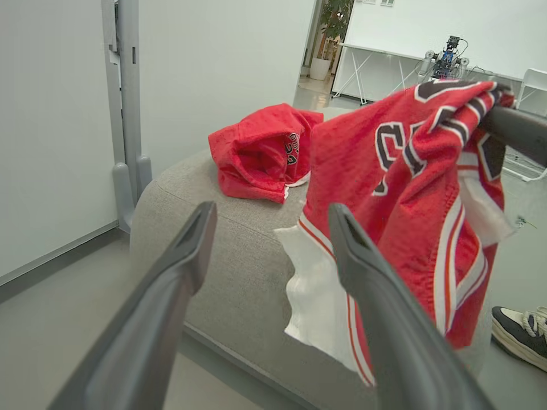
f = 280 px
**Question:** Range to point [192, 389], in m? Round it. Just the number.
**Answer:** 0.49

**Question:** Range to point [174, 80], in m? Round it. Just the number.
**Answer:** 0.71

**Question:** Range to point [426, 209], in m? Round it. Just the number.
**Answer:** 0.17

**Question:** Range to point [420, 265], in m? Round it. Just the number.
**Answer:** 0.18

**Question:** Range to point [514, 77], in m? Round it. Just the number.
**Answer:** 2.65

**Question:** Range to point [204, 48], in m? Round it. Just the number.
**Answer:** 0.76

